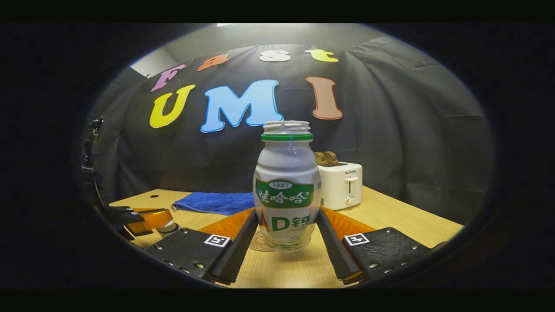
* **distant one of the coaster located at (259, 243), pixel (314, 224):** coaster located at (259, 243)
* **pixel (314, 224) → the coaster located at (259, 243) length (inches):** 6
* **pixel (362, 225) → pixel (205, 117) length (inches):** 25
